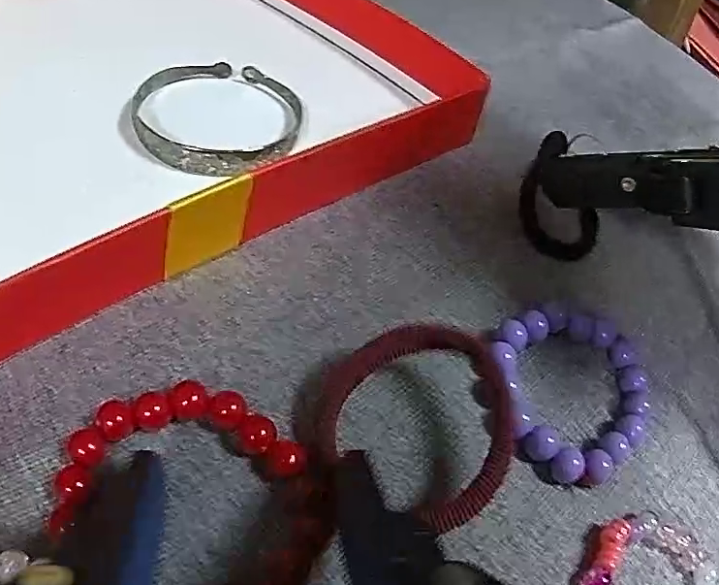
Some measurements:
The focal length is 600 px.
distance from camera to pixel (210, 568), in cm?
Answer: 11.5cm.
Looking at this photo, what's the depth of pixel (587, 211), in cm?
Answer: 22.3cm.
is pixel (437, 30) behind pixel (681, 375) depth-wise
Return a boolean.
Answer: True
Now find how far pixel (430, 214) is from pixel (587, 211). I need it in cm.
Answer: 7.0cm.
